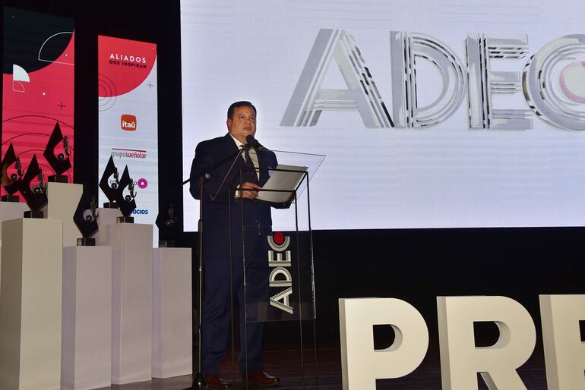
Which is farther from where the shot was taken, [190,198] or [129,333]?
[190,198]

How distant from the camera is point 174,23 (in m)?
4.71

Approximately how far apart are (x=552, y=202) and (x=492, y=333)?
129 cm

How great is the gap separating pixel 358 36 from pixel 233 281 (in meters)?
2.47

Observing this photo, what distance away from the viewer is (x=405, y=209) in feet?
15.4

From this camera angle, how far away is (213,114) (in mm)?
4590

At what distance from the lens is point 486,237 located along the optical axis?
499 centimetres

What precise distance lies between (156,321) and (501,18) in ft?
12.1

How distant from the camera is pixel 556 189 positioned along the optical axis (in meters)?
4.88

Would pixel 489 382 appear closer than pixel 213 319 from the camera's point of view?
Yes

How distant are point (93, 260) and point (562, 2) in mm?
4324

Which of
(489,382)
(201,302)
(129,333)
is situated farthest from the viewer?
(129,333)

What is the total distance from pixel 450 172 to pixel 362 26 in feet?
4.55

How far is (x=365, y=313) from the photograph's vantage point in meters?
2.29

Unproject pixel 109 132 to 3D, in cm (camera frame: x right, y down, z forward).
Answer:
(-144, -49, 462)

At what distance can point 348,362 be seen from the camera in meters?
2.23

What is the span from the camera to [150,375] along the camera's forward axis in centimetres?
374

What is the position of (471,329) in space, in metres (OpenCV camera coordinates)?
(0.70, 0.53, 2.32)

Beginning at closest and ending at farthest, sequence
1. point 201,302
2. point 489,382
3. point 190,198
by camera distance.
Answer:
point 489,382 → point 201,302 → point 190,198

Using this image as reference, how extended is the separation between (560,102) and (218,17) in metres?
2.91

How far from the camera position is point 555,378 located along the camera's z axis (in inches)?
91.9

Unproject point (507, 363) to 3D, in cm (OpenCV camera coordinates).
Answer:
(85, 67, 233)
